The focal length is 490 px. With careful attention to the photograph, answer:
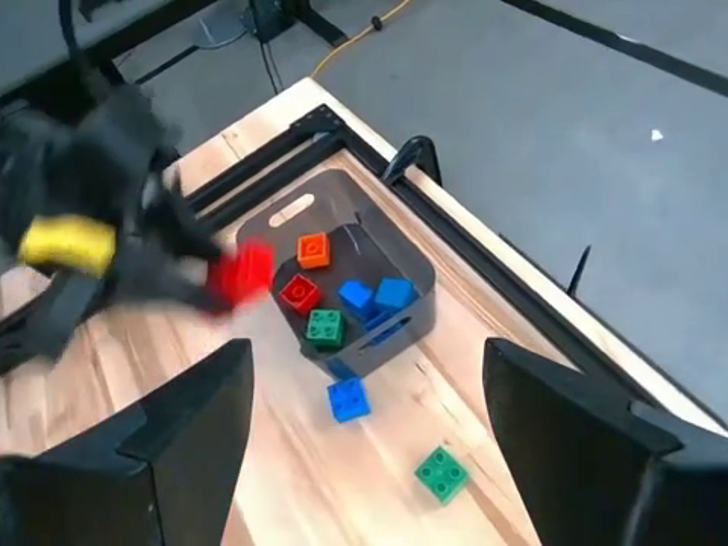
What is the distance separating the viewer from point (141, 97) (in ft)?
0.86

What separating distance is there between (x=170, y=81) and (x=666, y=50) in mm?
2179

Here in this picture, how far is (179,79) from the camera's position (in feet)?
8.07

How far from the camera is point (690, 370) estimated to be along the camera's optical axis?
1.22 metres

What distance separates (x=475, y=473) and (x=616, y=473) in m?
0.38

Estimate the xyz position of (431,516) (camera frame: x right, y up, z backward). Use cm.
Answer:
(5.4, -19.9, -40.6)

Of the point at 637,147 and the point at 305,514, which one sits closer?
the point at 305,514

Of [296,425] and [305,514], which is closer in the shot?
[305,514]

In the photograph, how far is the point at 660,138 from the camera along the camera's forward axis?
63.08 inches

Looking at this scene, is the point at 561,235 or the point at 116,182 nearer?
the point at 116,182

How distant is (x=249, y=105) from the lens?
2186 mm

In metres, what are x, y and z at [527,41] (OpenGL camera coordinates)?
(0.638, 0.914, -1.993)

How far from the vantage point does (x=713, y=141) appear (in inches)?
61.05

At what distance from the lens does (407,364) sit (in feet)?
1.58

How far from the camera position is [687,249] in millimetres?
1386

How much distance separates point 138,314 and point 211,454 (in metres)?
0.58

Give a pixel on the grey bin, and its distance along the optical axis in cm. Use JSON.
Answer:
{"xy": [355, 251], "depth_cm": 55.9}

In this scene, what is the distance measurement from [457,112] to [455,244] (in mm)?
1478
